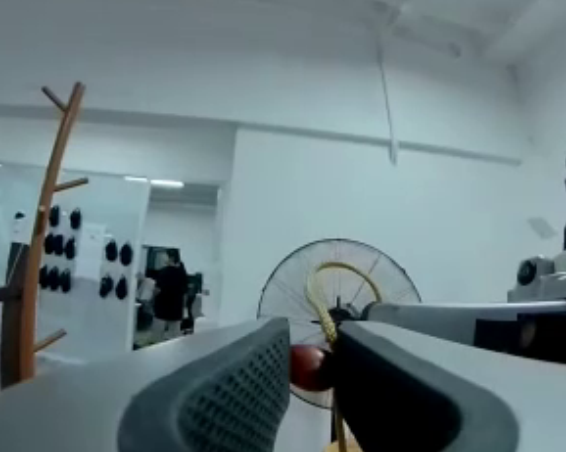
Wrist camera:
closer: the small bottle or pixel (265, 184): No small bottle in this image
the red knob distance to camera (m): 0.1
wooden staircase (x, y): No wooden staircase in this image
